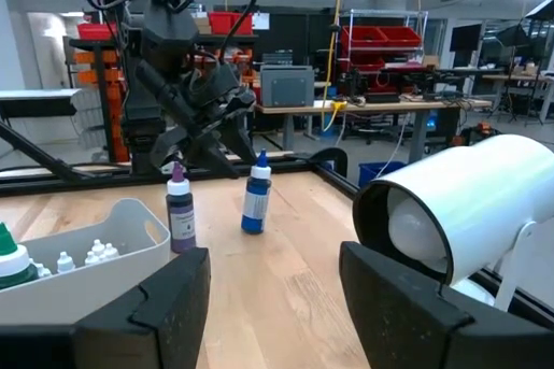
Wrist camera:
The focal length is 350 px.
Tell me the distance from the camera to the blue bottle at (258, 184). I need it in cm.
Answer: about 48.7 cm
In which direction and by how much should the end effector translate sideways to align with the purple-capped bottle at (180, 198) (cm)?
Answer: left by 9.1 cm
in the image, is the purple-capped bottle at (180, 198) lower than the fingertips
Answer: no
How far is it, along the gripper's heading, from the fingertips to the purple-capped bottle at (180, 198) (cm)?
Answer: about 31.3 cm
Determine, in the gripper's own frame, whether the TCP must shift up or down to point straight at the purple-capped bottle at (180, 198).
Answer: down
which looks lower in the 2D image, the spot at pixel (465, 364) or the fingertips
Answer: the spot at pixel (465, 364)
